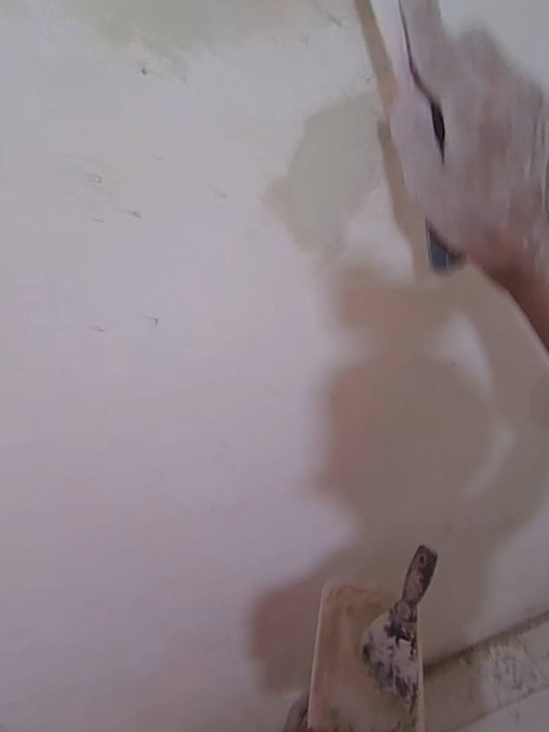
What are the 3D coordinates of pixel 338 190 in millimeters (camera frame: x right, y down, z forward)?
(51, -138, 309)

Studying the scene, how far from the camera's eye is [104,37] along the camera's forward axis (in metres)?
0.22

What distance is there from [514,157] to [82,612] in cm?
125.6

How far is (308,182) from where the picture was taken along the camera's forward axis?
299mm

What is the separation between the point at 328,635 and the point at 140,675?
77.9 cm

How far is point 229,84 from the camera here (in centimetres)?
25.0

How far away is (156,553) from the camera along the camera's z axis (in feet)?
3.52

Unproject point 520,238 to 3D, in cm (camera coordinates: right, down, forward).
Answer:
(14.0, -7.3, 22.2)

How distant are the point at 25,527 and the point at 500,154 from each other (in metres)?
1.15

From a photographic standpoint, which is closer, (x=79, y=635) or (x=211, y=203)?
(x=211, y=203)

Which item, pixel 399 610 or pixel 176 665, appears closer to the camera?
pixel 399 610

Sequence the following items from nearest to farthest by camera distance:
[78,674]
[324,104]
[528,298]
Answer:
[528,298] < [324,104] < [78,674]

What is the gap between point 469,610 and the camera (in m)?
1.11

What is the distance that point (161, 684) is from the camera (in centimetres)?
106.3

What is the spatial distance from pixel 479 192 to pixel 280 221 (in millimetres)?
147

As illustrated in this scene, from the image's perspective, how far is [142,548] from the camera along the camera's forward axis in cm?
104.3

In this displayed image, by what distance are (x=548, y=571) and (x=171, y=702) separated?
1283mm

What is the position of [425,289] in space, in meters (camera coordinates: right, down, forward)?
(0.150, -0.076, 0.389)

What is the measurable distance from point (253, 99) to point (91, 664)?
1.32m

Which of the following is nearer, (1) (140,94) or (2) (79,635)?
(1) (140,94)

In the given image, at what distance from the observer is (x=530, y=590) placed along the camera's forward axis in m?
1.37

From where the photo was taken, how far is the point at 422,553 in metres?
0.55

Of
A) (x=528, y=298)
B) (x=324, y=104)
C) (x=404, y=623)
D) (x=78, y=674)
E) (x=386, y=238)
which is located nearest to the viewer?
(x=528, y=298)
